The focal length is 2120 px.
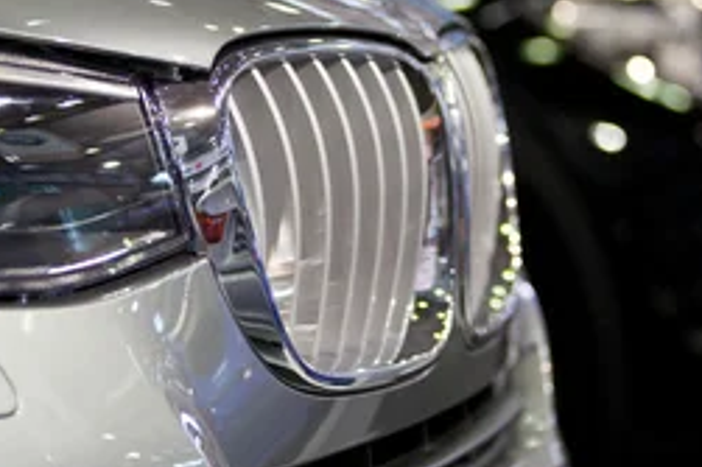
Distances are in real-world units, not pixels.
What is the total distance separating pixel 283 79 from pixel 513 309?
0.52 m

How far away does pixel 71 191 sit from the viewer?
137cm

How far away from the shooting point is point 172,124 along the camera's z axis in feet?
4.76

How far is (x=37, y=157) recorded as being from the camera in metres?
1.37

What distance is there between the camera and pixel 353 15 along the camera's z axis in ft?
5.79

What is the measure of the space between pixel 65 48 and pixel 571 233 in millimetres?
1532

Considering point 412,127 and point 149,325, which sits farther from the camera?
point 412,127

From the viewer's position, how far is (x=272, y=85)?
5.23 ft

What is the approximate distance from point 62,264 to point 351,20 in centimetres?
49

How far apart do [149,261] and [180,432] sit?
12 cm

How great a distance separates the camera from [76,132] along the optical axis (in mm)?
1391

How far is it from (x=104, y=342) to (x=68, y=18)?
239 mm

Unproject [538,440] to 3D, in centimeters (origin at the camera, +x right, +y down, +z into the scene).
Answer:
(18, 20, 203)

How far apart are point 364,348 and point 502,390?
1.32 ft

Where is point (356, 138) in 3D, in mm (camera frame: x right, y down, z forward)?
(4, -75, 1684)

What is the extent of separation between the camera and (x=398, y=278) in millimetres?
1728

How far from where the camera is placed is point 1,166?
1352 millimetres

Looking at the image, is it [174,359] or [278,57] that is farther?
[278,57]

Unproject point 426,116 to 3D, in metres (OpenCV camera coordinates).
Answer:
(0.06, -0.10, 1.81)

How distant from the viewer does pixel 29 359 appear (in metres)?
1.25
